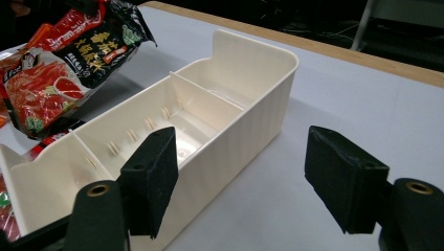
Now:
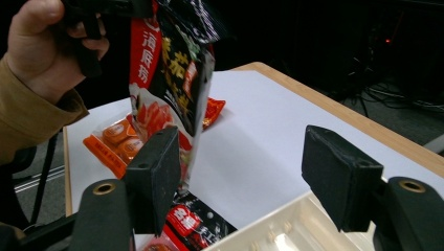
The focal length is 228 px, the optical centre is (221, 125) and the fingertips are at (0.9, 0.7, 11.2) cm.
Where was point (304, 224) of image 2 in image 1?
[183, 108]
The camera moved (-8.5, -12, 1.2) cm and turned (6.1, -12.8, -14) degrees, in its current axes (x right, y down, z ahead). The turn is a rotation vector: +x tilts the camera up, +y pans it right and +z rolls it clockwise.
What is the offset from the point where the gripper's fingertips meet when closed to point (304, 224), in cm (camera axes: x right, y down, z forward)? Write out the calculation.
Same point in image 1: (183, 108)
Lens distortion: small
Without the rotation = (183, 108) rotated by (-6.1, 12.8, 14) degrees = (236, 130)
Shift in y = 130 − 224 = -94 px
Pixels from centre = 130 − 125 = 5 px
Depth = (focal length × move down − pixels from centre × move ahead) / shift = (228 × (-12) − 5 × 1.2) / (-94) = (-2736 − 6) / (-94) = -2742 / (-94) = 29.2 cm
Right of the camera = (x − centre x) × depth / focal length = (304 − 221) × 29.2 / 228 = 10.6 cm
Down from the camera = (y − centre y) × depth / focal length = (224 − 125) × 29.2 / 228 = 12.7 cm
From the fingertips = (right, down, depth) − fingertips = (10.6, 12.7, 29.2) − (0.9, 0.7, 11.2) = (9.7, 12.0, 18.0) cm
Is that point where the fingertips would close? no
